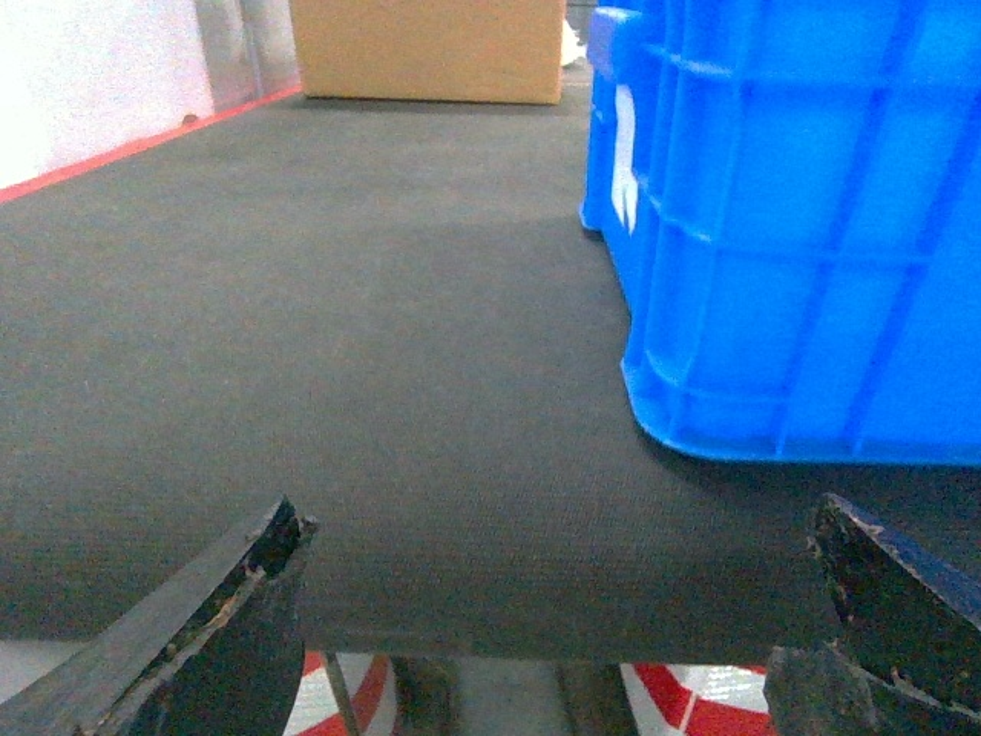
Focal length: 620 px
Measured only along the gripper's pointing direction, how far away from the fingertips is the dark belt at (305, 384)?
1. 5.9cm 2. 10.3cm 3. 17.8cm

3

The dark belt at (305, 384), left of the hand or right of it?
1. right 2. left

2

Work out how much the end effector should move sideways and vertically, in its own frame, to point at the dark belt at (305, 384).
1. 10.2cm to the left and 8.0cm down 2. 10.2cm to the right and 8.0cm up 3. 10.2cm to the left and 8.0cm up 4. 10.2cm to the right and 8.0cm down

1

